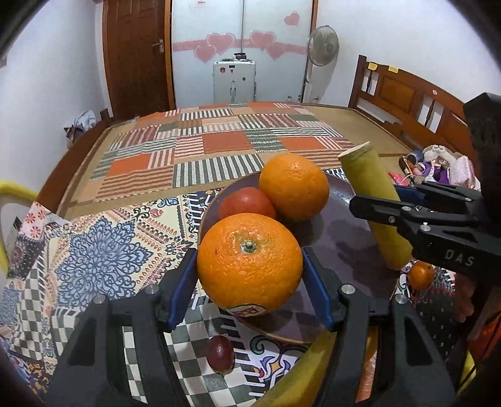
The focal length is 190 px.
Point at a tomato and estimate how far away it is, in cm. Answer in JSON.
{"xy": [245, 201], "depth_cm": 15.0}
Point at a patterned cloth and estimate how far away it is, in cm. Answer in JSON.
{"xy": [103, 249], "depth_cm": 16.6}
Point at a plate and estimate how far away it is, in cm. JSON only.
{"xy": [344, 244], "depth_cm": 17.2}
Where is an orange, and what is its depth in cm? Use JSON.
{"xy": [250, 261], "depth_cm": 8.7}
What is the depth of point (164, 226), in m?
0.195
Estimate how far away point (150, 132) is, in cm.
80.3
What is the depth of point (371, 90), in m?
1.109
